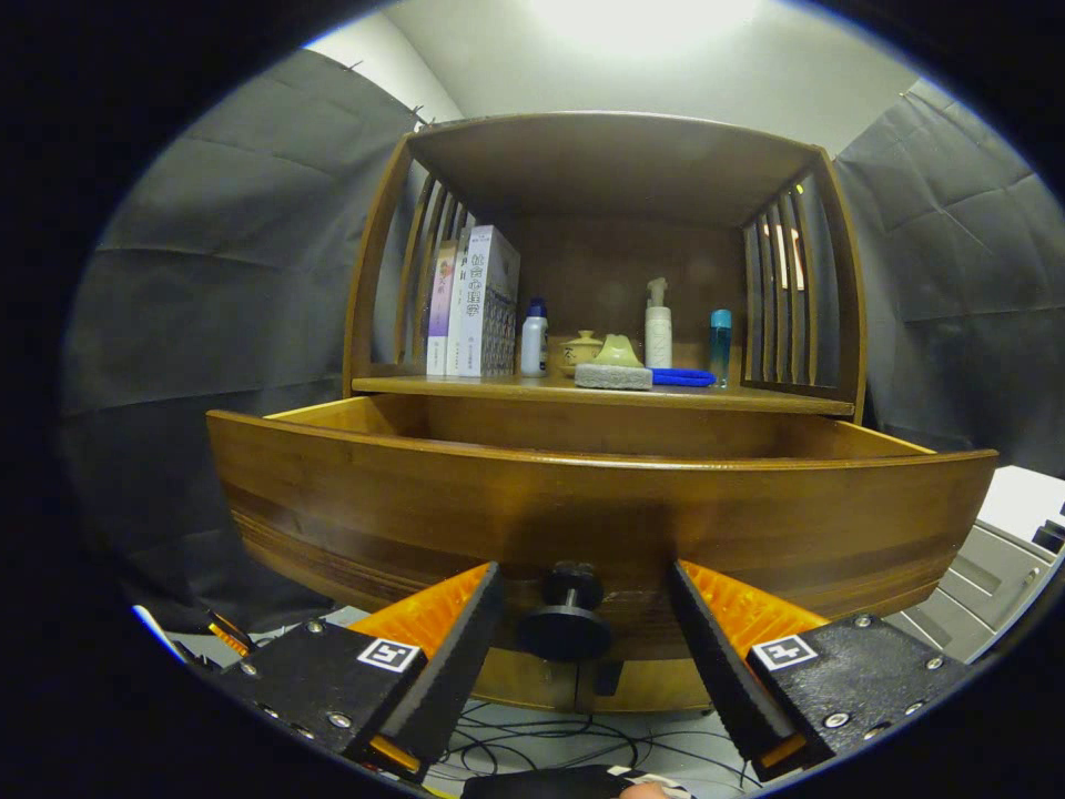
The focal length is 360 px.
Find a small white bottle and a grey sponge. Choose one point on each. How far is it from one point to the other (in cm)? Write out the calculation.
Small white bottle: at (537, 329), depth ≈ 52.3 cm
Grey sponge: at (597, 375), depth ≈ 32.7 cm
Difference across the image ≈ 13.3 cm
Depth difference = 52.3 - 32.7 = 19.6 cm
Total distance = sqrt(difference across the image^2 + depth difference^2) = sqrt(13.3^2 + 19.6^2) = 23.7 cm
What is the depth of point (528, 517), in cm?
14.2
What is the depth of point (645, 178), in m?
0.444
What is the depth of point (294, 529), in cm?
15.4
